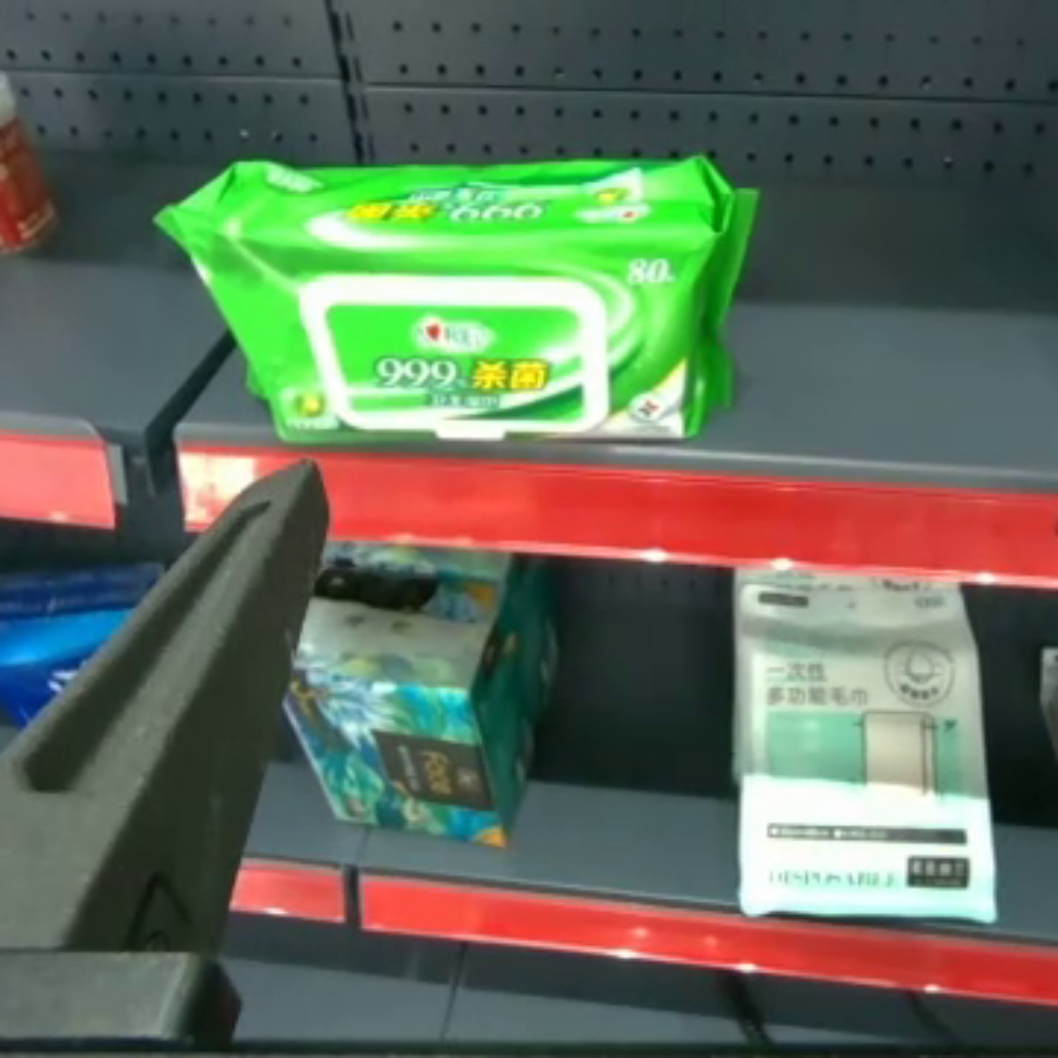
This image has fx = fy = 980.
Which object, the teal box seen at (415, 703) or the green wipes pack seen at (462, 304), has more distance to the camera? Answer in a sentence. As for the teal box seen at (415, 703) and the green wipes pack seen at (462, 304), the farther away is the teal box.
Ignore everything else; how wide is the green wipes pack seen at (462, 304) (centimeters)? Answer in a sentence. The breadth of the green wipes pack seen at (462, 304) is about 10.4 cm.
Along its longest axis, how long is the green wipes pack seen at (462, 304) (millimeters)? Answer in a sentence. The overall length of the green wipes pack seen at (462, 304) works out to 193 mm.
